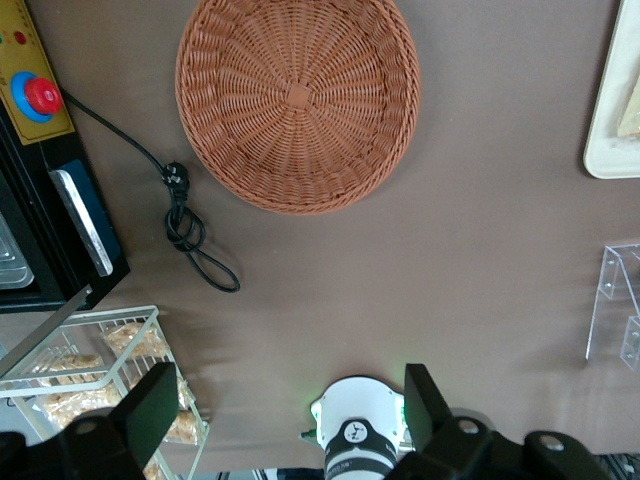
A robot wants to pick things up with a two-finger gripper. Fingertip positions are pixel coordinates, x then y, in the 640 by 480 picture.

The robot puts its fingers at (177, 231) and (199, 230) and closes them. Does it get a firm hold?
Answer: No

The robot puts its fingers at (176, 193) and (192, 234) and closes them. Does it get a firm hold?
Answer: No

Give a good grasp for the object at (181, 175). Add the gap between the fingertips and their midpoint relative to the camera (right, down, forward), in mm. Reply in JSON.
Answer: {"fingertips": [[162, 212], [206, 216]], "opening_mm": 69, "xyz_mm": [-213, -48, 596]}

